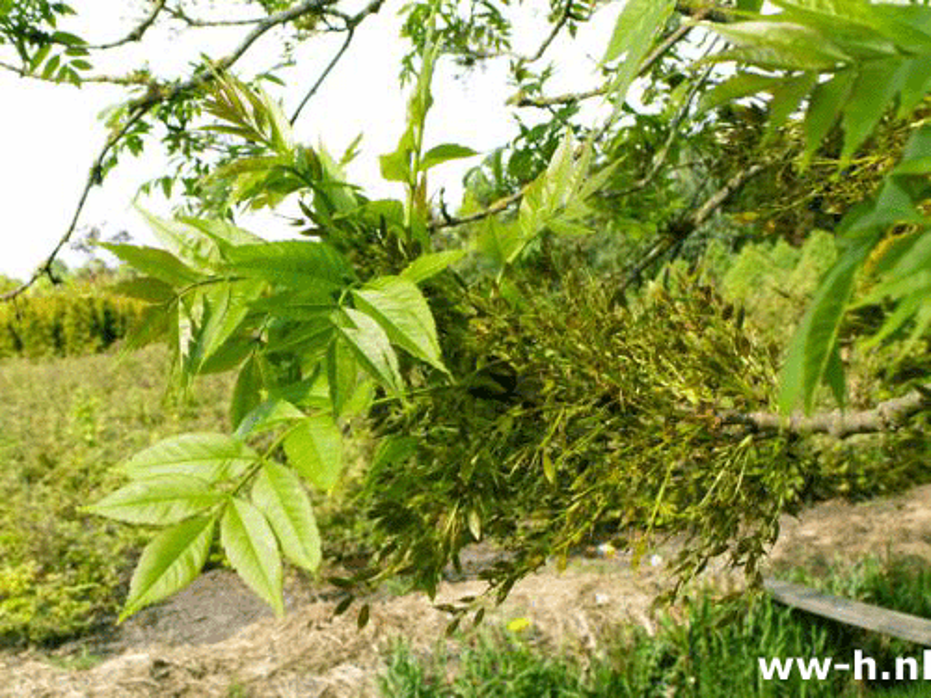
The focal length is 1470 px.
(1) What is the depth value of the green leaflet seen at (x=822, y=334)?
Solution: 61.6 cm
